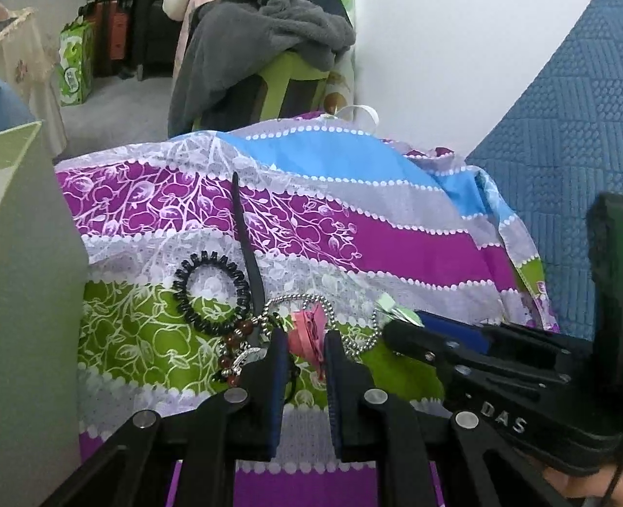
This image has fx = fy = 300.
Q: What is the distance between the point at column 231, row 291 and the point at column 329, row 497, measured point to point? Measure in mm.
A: Best guess: 143 mm.
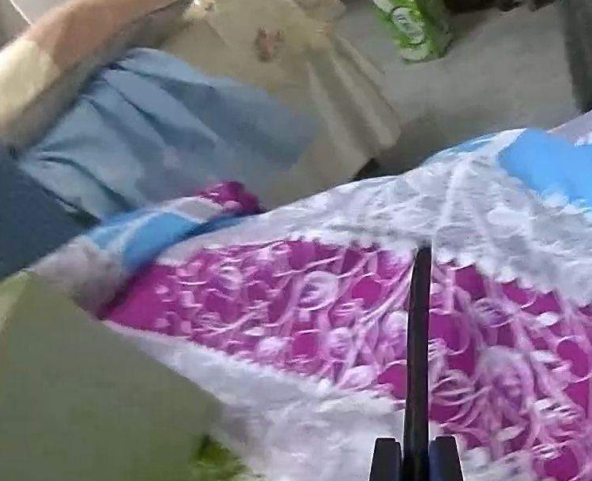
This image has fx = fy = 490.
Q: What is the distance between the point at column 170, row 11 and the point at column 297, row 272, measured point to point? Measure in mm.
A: Best guess: 459 mm.
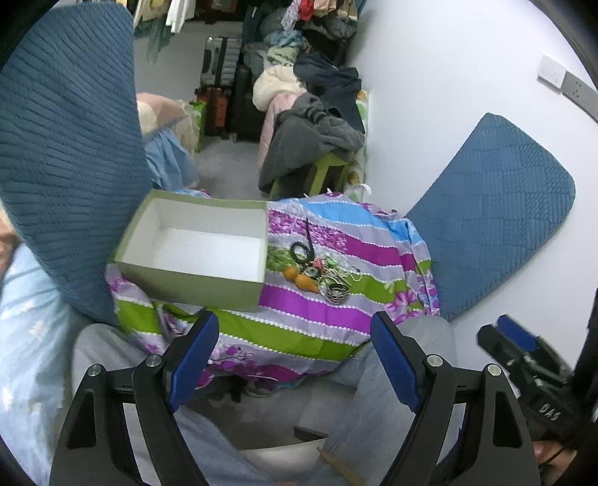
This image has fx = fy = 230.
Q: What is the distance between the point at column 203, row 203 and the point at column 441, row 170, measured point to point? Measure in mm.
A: Best guess: 665 mm.
